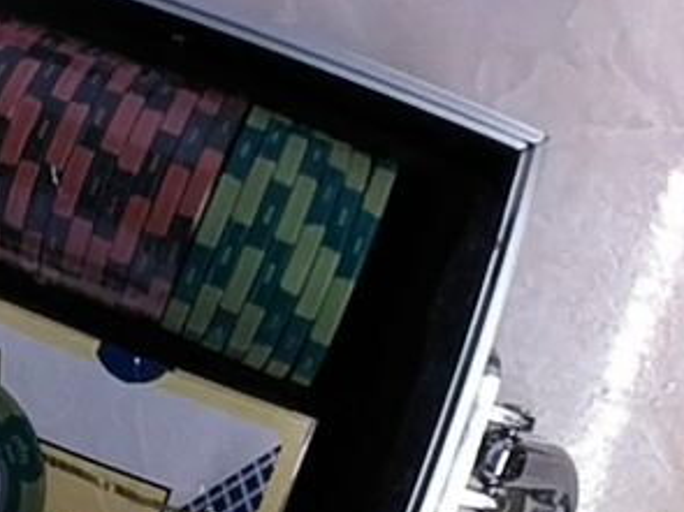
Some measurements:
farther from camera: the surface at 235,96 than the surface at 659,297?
No
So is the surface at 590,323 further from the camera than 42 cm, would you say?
No
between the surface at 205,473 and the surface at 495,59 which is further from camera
surface at 495,59
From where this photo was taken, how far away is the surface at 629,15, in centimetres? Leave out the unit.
17.7
